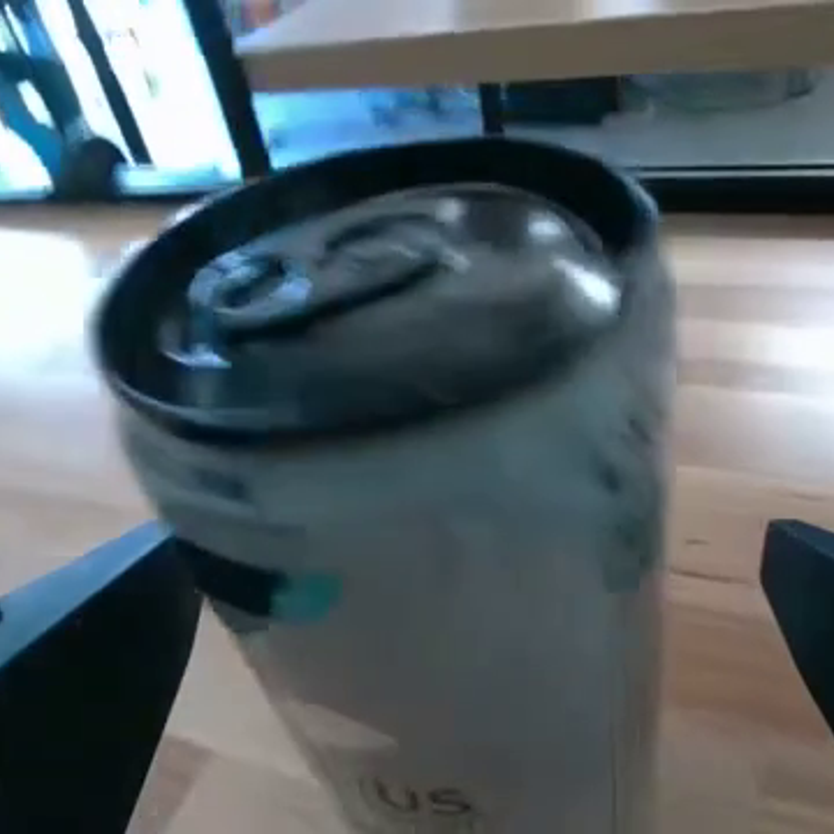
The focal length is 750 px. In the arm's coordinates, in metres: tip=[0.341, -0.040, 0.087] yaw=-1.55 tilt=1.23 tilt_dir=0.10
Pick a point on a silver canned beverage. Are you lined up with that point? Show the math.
Silver canned beverage: pixel (388, 355)
Where the gripper would land if it went straight down: (503, 547)
Gap right in the image: about -0.004 m
Gap up in the image: about -0.019 m (as if seen from straight overhead; perspective puts the point's pixel above the landing spot)
Image right, in the arm's axes = (cos(yaw), sin(yaw)) = (cos(-1.55), sin(-1.55)) = (0.021, -1.000)
Image up, in the arm's axes = (-sin(yaw), cos(yaw)) = (1.000, 0.021)
Move = gap right * image right + gap up * image up = -0.004 * (0.021, -1.000) + (-0.019) * (1.000, 0.021) = (-0.019, 0.004) m
Goal = tip + move = (0.341, -0.040) + (-0.019, 0.004) = (0.322, -0.036) m
Distance to move = sqrt((-0.019)^2 + 0.004^2) = 0.019 m
Lined up (within 0.02 m)? 0.019 < 0.02, so yes
